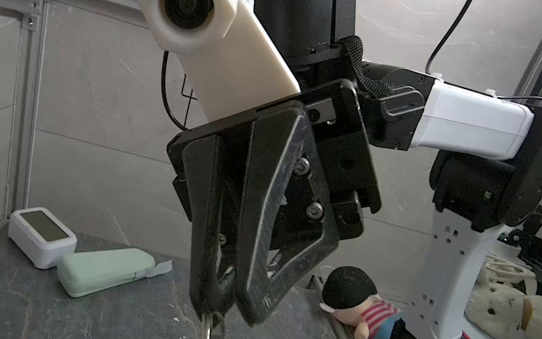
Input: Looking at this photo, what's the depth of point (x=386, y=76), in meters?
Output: It's roughly 0.285 meters from the lens.
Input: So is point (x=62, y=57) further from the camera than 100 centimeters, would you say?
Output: No
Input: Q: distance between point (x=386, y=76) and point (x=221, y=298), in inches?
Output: I get 8.8 inches.
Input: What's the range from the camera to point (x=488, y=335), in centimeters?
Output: I'd estimate 91.9 centimeters.
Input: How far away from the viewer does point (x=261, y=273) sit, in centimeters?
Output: Looks like 11.4 centimeters.
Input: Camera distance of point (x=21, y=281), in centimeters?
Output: Maybe 50.7 centimeters.
